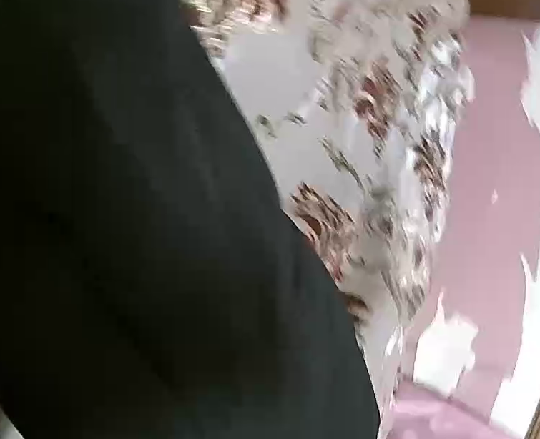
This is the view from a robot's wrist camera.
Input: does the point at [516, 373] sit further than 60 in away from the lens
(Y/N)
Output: N
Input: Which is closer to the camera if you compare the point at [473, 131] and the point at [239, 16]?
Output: The point at [239, 16], it seems.
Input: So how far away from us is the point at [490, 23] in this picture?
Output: Its depth is about 42.4 in.
